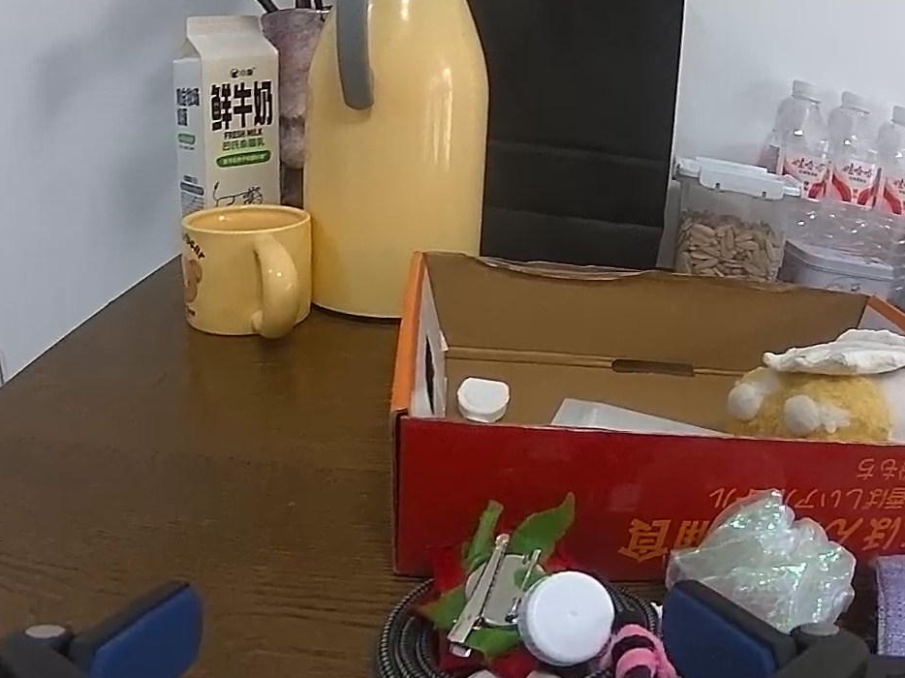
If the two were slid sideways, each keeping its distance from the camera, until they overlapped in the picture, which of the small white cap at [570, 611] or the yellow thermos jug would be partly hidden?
the yellow thermos jug
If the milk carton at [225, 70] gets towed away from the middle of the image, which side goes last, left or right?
right
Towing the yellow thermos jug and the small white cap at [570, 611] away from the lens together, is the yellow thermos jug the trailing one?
no
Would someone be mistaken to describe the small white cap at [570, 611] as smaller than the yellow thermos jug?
no
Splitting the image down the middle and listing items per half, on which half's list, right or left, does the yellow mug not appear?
right
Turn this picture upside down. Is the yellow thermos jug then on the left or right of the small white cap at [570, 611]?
right
